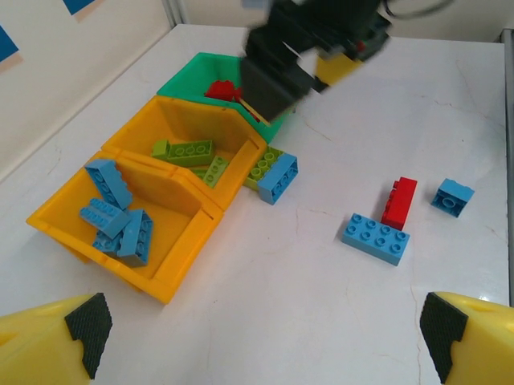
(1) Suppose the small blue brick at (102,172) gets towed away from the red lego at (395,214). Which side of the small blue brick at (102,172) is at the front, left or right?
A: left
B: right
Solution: A: left
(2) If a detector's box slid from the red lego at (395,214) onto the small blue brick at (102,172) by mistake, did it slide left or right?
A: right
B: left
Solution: B: left
